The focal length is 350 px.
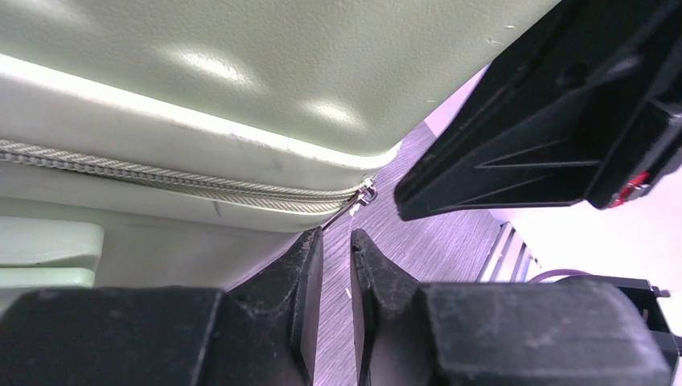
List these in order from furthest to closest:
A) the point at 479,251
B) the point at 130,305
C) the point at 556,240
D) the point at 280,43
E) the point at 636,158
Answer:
the point at 556,240 > the point at 479,251 > the point at 636,158 > the point at 280,43 > the point at 130,305

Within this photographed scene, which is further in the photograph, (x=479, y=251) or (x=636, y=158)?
(x=479, y=251)

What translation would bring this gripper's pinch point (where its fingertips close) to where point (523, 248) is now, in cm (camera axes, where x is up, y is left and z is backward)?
(-6.9, -30.2, -41.8)

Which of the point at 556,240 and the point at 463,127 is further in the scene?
the point at 556,240

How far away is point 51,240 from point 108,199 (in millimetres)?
21

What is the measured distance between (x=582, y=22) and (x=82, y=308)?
14.3 cm

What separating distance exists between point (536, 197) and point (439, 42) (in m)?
0.11

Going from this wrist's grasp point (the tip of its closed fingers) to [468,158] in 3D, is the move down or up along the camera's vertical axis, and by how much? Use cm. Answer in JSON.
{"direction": "up", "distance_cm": 3.2}

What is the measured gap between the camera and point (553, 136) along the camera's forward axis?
136 mm

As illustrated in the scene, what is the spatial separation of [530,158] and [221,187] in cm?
11.9

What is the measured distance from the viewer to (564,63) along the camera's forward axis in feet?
0.37

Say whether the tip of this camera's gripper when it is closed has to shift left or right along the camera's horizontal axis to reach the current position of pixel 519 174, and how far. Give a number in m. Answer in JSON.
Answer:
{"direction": "right", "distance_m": 0.080}

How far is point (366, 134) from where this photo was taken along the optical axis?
0.10 meters

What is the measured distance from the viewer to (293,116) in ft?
0.28

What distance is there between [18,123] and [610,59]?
148 millimetres

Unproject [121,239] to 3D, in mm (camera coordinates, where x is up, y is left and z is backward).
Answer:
(-16, 78, -122)

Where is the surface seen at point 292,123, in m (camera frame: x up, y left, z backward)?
(0.018, 0.012, -0.086)

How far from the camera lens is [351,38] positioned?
72 mm

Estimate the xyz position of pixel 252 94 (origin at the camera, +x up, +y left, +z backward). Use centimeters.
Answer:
(2.2, 1.9, -7.5)

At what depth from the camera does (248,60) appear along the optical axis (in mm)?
69

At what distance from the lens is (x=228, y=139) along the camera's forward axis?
79mm

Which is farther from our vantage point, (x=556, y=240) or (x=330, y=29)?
(x=556, y=240)

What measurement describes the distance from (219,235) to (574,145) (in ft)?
0.49

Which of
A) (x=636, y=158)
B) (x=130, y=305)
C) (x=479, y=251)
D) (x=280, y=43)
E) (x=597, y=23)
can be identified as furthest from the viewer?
(x=479, y=251)

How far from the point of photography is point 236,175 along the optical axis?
0.09m

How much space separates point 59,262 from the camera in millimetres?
95

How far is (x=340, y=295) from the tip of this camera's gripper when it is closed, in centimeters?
13.8
